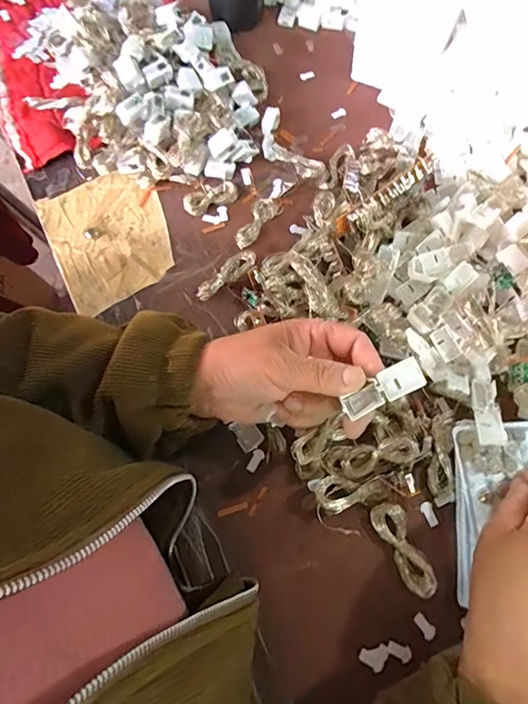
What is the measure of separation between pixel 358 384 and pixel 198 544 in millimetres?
178

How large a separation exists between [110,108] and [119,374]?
0.264 meters

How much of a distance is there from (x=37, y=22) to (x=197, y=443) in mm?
477

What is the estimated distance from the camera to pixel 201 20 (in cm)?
40.0

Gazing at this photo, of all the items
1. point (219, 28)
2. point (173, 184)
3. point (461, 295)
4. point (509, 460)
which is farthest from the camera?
point (219, 28)

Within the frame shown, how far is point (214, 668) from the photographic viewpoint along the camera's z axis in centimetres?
23.9

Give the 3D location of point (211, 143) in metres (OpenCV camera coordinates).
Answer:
(-0.048, -0.198, 0.381)

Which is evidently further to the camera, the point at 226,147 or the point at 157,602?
the point at 226,147

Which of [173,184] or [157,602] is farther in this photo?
[173,184]

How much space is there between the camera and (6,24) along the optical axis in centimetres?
45.2

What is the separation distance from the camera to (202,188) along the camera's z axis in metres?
0.406

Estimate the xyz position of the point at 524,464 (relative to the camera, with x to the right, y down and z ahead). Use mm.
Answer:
(204, 86, 324)

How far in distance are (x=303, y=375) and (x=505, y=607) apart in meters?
0.169

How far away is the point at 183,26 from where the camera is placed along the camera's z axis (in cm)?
39.9

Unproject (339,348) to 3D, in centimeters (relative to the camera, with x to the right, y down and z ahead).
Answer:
(5.4, -0.5, 29.2)

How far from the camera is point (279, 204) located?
15.89 inches

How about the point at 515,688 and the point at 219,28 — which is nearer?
the point at 515,688

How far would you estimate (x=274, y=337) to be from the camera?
285 millimetres

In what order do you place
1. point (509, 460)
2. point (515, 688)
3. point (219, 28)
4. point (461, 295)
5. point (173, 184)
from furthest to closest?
point (219, 28), point (173, 184), point (461, 295), point (509, 460), point (515, 688)

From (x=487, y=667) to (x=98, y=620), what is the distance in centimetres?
20.5

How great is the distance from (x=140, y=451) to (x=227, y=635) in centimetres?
11.9

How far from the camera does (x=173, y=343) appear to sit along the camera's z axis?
0.297m

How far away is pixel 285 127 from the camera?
1.451 ft
